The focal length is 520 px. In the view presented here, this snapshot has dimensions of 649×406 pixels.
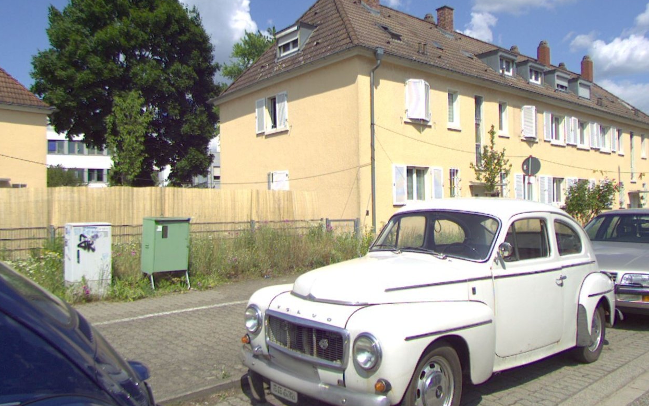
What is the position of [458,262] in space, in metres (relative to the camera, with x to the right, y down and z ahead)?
(1.26, 0.54, 4.99)

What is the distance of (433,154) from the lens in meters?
19.0

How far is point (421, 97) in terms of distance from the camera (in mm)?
18215

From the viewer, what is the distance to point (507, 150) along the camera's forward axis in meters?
22.3

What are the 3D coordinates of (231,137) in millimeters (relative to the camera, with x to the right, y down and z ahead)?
(-4079, -2773, 22427)

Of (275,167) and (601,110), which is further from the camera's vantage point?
(601,110)

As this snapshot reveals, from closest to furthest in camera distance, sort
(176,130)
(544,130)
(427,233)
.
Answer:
(427,233)
(544,130)
(176,130)

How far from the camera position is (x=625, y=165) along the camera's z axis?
3039 centimetres

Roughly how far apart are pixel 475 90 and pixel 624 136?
585 inches

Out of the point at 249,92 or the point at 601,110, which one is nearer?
the point at 249,92

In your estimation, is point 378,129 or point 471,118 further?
point 471,118

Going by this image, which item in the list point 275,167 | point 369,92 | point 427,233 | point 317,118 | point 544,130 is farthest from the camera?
point 544,130

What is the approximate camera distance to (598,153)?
92.2 ft

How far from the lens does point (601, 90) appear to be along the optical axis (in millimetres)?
34002

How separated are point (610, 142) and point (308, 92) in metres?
19.6

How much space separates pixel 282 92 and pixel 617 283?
15.3 metres

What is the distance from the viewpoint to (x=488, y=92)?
21.4 metres

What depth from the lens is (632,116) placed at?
30288 millimetres

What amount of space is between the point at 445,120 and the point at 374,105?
12.4 ft

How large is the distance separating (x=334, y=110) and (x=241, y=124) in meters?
5.79

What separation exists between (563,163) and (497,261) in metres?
23.0

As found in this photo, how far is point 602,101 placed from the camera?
30.2 m

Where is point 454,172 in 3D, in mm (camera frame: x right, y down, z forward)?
(4872, -1095, 19875)
